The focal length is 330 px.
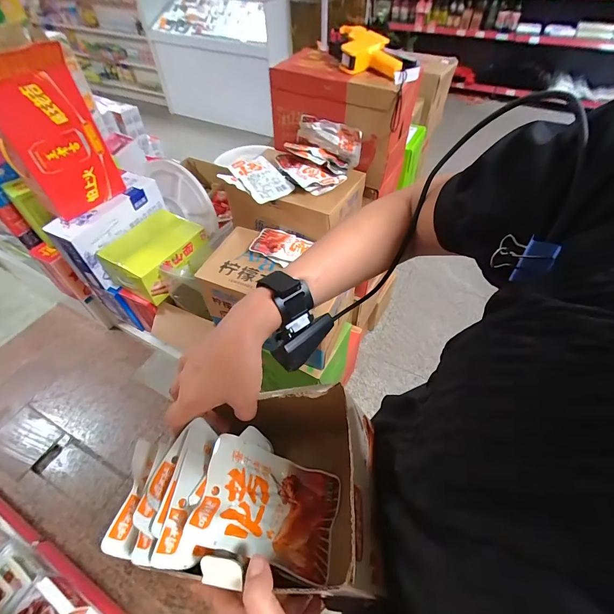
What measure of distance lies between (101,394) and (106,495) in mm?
410

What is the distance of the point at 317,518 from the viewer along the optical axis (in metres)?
0.341

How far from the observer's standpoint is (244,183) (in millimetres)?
751

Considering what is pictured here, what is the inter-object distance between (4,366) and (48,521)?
0.730 metres

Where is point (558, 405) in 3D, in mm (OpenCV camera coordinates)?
(113, 44, 150)

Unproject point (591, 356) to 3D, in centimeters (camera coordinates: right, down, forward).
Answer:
(12.6, 2.2, 14.8)

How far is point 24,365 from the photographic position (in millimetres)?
1424

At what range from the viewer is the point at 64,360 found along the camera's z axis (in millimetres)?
1474

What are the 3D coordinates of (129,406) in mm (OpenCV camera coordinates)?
(-739, 415, 1390)

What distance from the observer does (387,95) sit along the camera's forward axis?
687 mm

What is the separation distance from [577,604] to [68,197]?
1.157 m

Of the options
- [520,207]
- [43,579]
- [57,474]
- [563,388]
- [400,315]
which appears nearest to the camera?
[563,388]

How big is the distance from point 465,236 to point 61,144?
1.005 metres

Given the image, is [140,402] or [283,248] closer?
[283,248]

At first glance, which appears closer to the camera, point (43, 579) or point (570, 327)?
point (570, 327)

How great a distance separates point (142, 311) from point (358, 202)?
74.7 cm

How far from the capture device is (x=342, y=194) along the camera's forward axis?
77.5 cm

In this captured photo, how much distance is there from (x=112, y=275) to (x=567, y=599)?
3.825ft

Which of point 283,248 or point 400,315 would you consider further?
point 400,315

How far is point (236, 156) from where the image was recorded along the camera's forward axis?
6.042 ft

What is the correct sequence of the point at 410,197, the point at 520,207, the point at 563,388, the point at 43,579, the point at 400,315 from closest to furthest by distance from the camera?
the point at 563,388, the point at 520,207, the point at 410,197, the point at 43,579, the point at 400,315

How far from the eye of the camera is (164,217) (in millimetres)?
1080

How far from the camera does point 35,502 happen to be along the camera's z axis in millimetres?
1161
